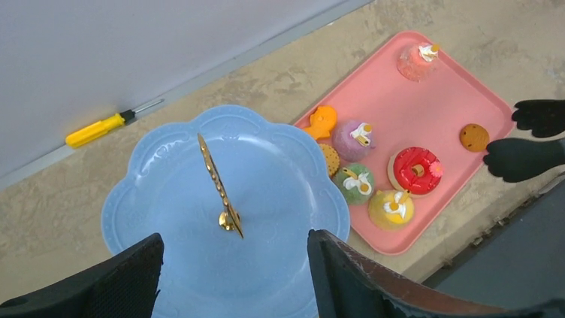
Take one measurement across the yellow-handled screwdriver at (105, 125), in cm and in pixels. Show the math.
Physical size: about 14.7 cm
Edges: (67, 143), (163, 99)
Size in pixels = sqrt((163 - 67)^2 + (143 - 99)^2) = 106 px
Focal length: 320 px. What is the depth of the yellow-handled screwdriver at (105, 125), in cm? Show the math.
Depth = focal length * physical size / size in pixels = 320 * 14.7 / 106 = 44.4 cm
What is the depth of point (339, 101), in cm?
47.4
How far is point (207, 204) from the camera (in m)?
0.22
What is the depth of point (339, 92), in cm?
47.9
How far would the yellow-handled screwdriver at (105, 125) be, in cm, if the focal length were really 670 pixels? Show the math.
Depth = focal length * physical size / size in pixels = 670 * 14.7 / 106 = 92.9 cm
